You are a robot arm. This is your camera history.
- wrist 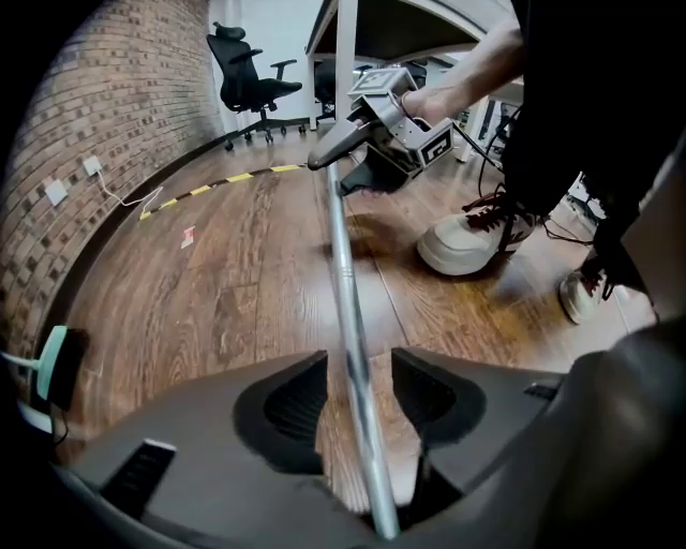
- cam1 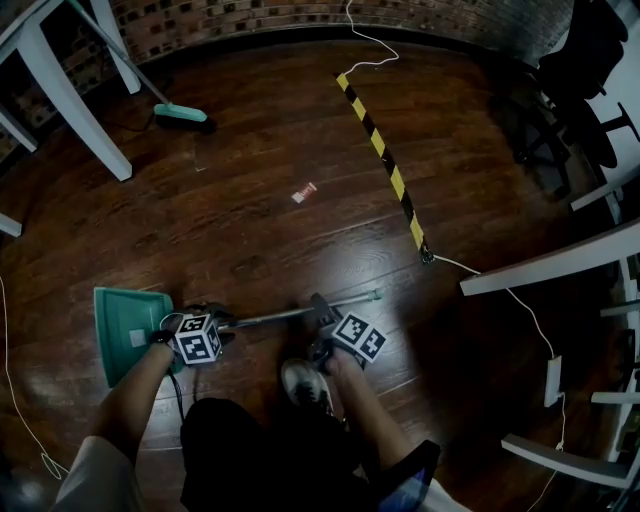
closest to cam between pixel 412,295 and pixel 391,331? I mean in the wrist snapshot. pixel 391,331
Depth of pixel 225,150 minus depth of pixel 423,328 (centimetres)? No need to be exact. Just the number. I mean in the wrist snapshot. 67
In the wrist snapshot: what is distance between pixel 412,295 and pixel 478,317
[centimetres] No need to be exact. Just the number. 10
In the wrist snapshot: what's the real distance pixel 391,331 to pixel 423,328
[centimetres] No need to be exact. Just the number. 4
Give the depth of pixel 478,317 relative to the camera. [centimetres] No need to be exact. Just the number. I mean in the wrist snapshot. 18
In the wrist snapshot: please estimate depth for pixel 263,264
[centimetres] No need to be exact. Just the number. 22
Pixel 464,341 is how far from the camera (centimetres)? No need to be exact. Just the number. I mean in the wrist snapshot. 16
